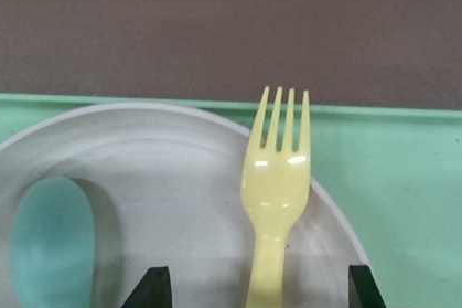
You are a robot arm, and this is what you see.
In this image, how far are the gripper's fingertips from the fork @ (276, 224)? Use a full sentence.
The distance separating the fork @ (276, 224) from the fingertips is 0.9 inches.
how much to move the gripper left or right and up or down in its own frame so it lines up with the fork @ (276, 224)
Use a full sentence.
To center the fork @ (276, 224) on the tool axis, the gripper moves 0.3 inches right and 0.8 inches up.
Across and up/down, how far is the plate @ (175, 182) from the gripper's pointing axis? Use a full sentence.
To center the plate @ (175, 182) on the tool axis, the gripper moves 1.5 inches left and 1.2 inches up.
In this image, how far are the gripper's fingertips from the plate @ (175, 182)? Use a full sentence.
The distance separating the plate @ (175, 182) from the fingertips is 2.3 inches.
